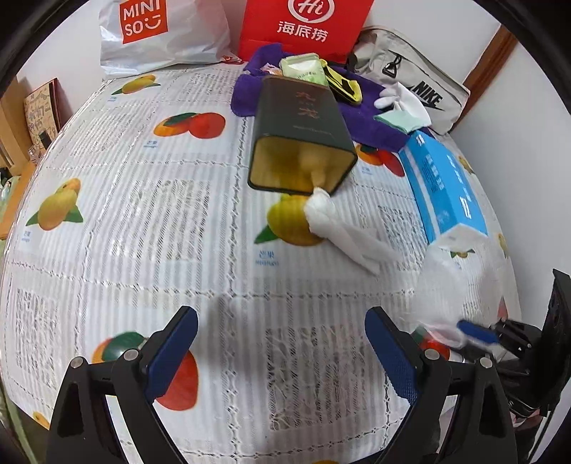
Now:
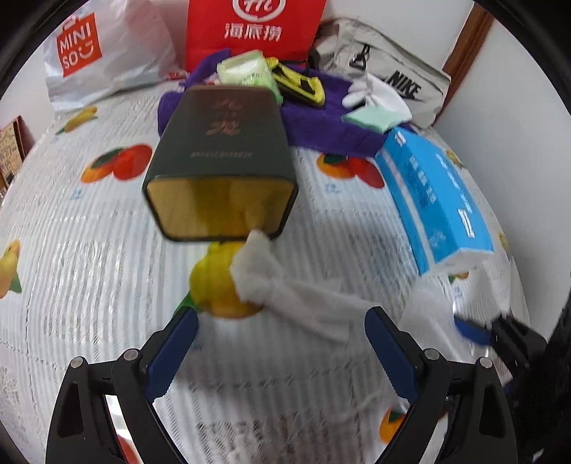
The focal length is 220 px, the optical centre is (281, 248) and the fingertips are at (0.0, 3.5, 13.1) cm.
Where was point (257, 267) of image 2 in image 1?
[320, 212]
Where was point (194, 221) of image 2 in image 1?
[269, 175]
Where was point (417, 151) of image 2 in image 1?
[432, 150]
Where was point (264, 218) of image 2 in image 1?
[324, 180]
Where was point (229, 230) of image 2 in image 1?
[296, 186]
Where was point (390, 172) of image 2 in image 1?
[410, 165]
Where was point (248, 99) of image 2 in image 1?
[317, 94]
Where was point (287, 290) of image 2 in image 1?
[343, 230]
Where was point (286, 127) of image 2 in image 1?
[344, 119]
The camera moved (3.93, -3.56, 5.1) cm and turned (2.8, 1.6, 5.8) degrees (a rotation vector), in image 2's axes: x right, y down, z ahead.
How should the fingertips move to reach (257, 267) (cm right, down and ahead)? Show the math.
Match in image 1: (320, 212)
Lens distortion: small
With the camera's turn undone = (320, 212) rotated by (-2.8, -1.6, -5.8) degrees = (310, 220)
Shift in x = 310 - 257 = 53 px
Pixels from centre = 310 - 281 = 29 px
Depth = (focal length · move right - pixels from centre · move ahead) / shift = (220 · 3.93 - 29 · 5.1) / 53 = (864.6 - 147.9) / 53 = 716.7 / 53 = 13.5 cm
Right of the camera = (x - centre x) · depth / focal length = (257 - 281) · 13.5 / 220 = -1.5 cm
Down from the camera = (y - centre y) · depth / focal length = (267 - 248) · 13.5 / 220 = 1.2 cm
Offset = (right, down, depth) - fingertips = (-1.5, 1.2, 13.5) - (0.0, 3.5, 13.1) = (-1.5, -2.3, 0.4) cm
If I closed now, would that point be between the fingertips? no
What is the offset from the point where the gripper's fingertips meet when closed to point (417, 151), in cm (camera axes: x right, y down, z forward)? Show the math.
Match in image 1: (432, 150)
Lens distortion: too large to triangulate
Depth by eye ≈ 17.5 cm
Right of the camera ≈ 13.7 cm
Down from the camera ≈ -9.8 cm
Offset = (right, down, depth) - fingertips = (13.7, -9.8, 17.5) - (0.0, 3.5, 13.1) = (13.7, -13.3, 4.4) cm
If I closed now, would that point be between the fingertips? no
